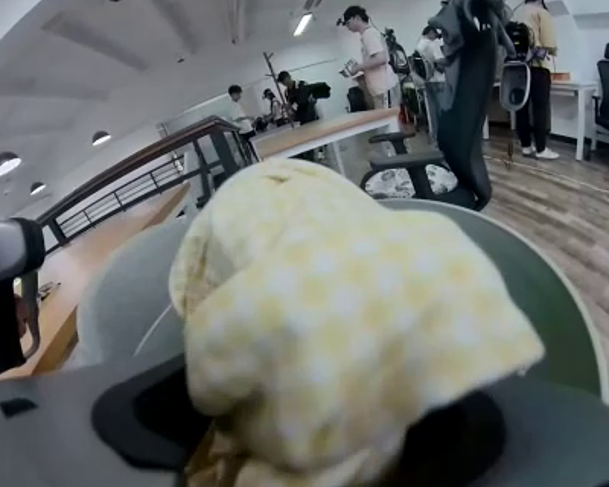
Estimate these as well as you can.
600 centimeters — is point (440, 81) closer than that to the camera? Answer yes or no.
Yes
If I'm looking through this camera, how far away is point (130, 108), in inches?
About 158.6 inches
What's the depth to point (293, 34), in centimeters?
About 413.5 centimeters
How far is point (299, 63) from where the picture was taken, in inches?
About 179.3 inches
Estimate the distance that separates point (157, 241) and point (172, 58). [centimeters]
About 597.0 centimeters
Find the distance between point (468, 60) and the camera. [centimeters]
About 57.7 centimeters
